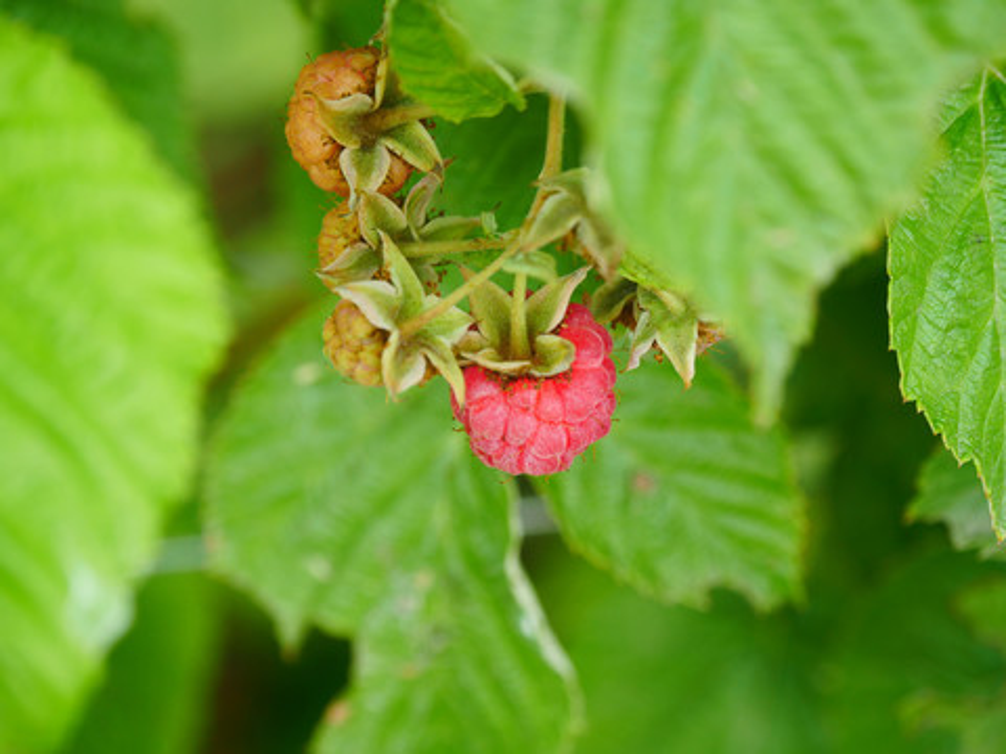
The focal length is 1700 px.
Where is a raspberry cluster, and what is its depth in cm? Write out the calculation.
Position in the image: (501, 331)
Edge pixels: (292, 97), (610, 415)
Size in pixels = sqrt((610 - 292)^2 + (415 - 97)^2) = 450 px
Physical size ≈ 5.1 cm
Depth = focal length * physical size / size in pixels = 1700 * 5.1 / 450 = 19.3 cm
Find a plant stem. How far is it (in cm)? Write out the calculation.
Position in the image: (514, 239)
Edge pixels: (405, 338), (564, 101)
Size in pixels = sqrt((564 - 405)^2 + (338 - 101)^2) = 285 px
Physical size ≈ 3.0 cm
Depth = focal length * physical size / size in pixels = 1700 * 3.0 / 285 = 17.9 cm
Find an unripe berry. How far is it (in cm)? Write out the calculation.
Position in the image: (313, 124)
Edge pixels: (327, 53), (340, 195)
Size in pixels = sqrt((340 - 327)^2 + (195 - 53)^2) = 143 px
Physical size ≈ 1.6 cm
Depth = focal length * physical size / size in pixels = 1700 * 1.6 / 143 = 19.0 cm
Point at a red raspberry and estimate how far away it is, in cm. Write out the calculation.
Position in the image: (543, 405)
Edge pixels: (478, 455), (610, 352)
Size in pixels = sqrt((610 - 478)^2 + (455 - 352)^2) = 167 px
Physical size ≈ 1.9 cm
Depth = focal length * physical size / size in pixels = 1700 * 1.9 / 167 = 19.3 cm
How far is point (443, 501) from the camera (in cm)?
28.5
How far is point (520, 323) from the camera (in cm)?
18.9
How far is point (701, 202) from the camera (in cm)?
15.7
